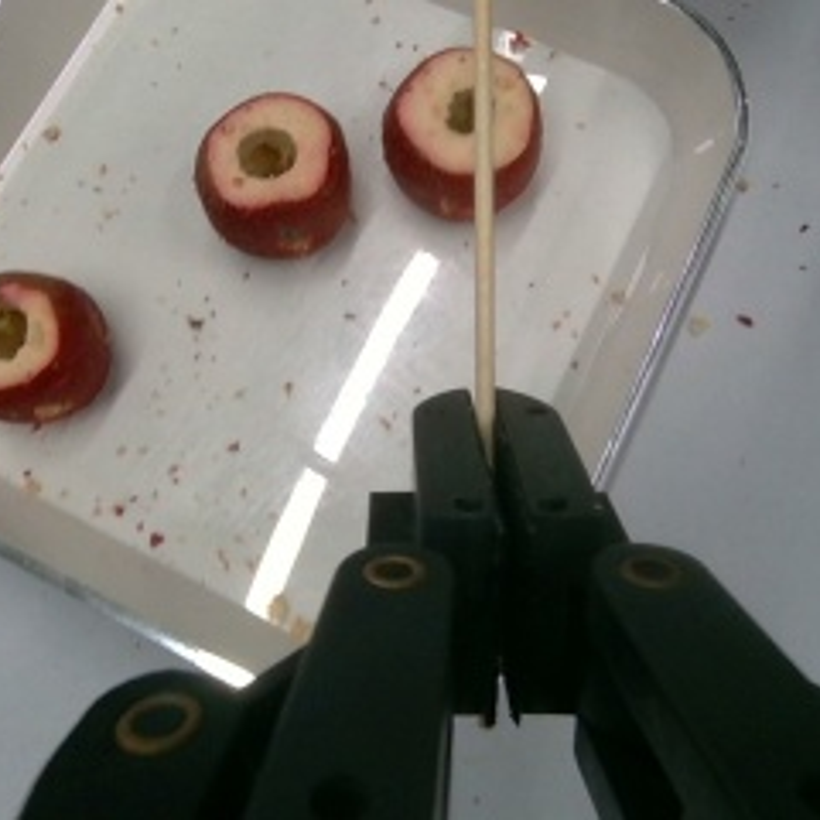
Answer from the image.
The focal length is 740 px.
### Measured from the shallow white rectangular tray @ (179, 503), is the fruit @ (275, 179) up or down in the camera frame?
up

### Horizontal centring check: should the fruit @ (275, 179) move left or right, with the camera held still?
right

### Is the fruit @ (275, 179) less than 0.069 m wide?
yes

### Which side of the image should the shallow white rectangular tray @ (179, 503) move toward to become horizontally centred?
right

